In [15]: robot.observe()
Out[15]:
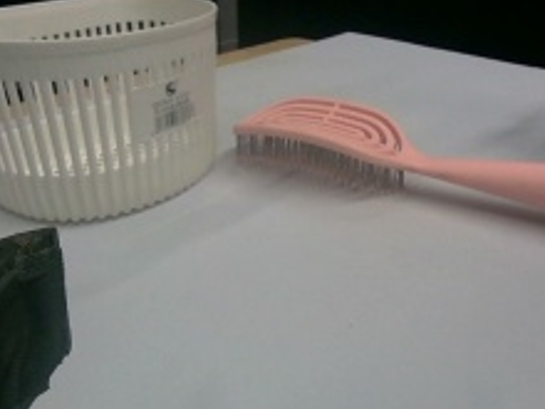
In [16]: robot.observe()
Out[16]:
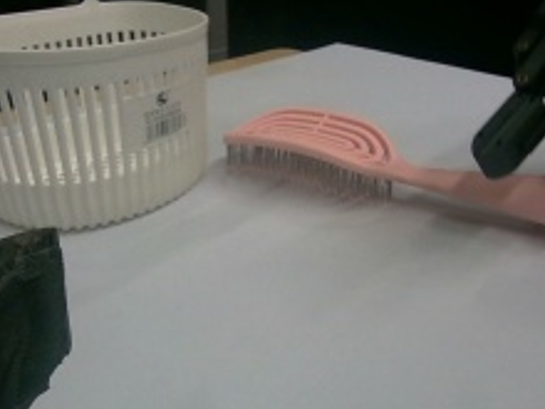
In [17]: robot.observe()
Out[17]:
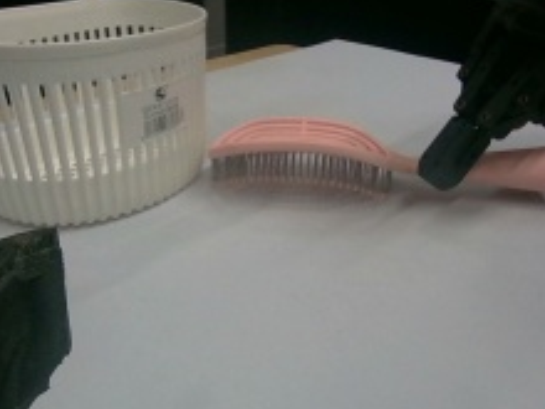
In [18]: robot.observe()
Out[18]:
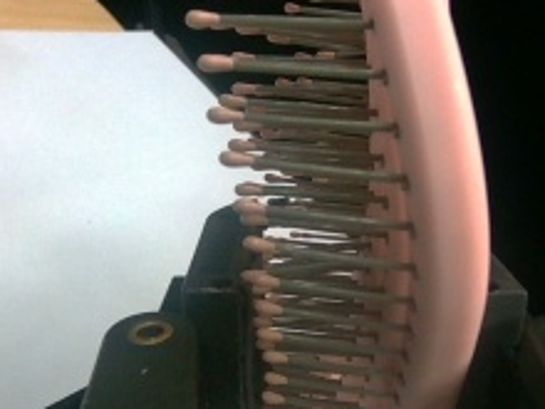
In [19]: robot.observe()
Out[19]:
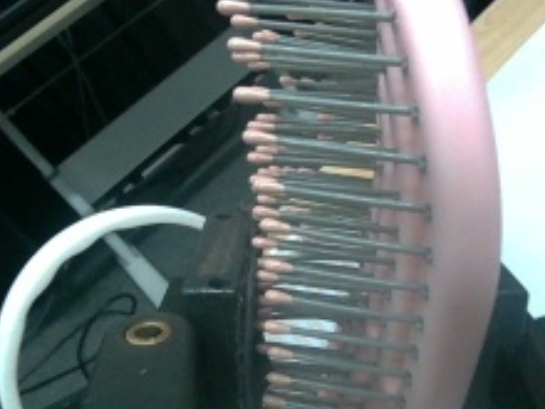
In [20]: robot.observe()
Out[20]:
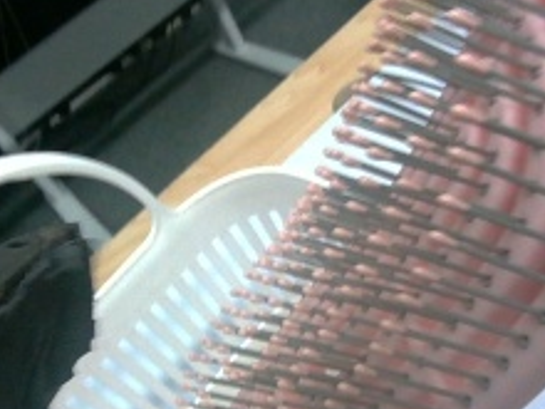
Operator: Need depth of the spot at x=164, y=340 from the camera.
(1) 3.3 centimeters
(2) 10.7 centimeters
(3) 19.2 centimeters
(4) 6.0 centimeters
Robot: 3
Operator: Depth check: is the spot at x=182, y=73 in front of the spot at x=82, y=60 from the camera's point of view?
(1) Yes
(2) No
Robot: 2
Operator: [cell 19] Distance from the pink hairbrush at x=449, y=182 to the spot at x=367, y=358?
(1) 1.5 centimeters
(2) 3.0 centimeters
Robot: 2
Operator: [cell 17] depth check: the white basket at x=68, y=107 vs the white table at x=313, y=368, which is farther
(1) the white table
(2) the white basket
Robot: 2
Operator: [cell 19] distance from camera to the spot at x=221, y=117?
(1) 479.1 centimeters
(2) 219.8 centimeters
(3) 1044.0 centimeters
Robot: 2
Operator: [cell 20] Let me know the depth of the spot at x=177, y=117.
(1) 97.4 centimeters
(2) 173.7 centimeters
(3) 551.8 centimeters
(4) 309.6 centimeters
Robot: 2
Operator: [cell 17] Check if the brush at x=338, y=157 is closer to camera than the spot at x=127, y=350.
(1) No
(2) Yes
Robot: 1
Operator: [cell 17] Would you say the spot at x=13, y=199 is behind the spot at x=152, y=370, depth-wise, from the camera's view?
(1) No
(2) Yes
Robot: 2
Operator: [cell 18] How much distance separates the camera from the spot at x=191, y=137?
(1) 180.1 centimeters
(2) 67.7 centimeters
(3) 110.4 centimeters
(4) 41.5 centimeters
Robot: 4
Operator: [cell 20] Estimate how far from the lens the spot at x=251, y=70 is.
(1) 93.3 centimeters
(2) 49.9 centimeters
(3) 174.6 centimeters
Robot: 3
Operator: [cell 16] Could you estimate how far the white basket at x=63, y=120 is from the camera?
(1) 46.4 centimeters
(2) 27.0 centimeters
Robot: 2
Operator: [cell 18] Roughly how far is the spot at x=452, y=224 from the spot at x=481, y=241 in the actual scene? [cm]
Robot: 0.5 centimeters
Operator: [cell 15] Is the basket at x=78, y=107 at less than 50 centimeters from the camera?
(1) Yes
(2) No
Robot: 1
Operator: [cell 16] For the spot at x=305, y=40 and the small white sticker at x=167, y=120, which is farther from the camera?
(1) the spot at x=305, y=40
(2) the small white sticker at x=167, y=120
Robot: 1
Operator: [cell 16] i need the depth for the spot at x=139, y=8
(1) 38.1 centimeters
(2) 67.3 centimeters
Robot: 1
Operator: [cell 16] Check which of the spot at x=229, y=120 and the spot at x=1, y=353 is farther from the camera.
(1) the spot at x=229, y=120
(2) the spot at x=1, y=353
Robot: 1
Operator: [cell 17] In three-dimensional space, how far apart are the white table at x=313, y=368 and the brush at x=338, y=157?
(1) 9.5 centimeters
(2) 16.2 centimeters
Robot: 2
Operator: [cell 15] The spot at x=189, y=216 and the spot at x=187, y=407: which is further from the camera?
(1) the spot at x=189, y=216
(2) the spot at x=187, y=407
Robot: 1
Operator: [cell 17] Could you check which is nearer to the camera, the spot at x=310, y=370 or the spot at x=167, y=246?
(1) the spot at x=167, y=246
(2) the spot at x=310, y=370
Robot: 2
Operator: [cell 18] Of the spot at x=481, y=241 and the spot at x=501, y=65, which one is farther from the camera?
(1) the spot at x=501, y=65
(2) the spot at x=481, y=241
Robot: 1
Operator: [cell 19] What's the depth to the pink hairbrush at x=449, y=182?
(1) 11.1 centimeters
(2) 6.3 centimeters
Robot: 2
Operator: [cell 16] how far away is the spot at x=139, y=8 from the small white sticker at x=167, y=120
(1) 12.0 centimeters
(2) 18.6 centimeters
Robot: 1
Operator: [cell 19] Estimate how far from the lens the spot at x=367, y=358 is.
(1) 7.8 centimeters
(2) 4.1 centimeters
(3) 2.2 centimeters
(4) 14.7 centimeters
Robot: 1
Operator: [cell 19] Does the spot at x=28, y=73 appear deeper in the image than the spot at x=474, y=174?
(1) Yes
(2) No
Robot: 1
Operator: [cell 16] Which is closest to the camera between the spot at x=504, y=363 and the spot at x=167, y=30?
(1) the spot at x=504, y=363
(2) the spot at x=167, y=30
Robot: 1
